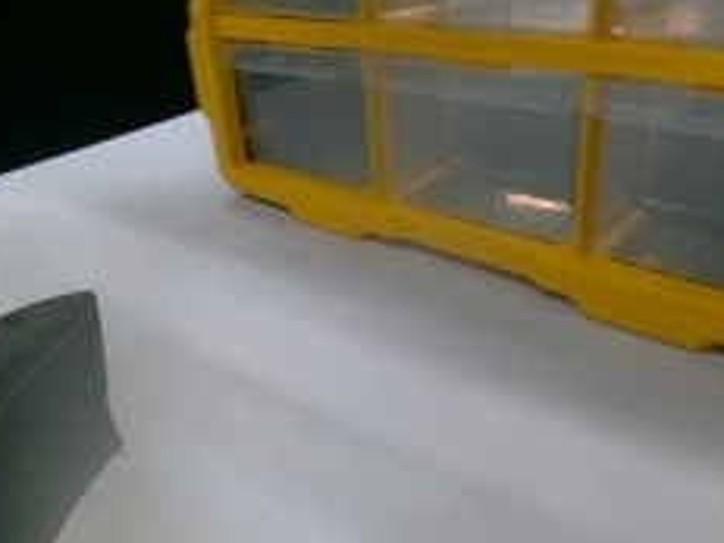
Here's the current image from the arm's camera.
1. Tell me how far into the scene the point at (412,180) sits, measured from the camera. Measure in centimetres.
36.8 centimetres.
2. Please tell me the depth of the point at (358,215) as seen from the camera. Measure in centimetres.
38.6 centimetres.
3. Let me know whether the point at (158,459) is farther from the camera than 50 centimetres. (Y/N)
N.
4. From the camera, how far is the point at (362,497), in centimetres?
22.6 centimetres.
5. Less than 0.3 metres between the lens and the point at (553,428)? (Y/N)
Y.
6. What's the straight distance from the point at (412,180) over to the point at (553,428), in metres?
0.167 metres.
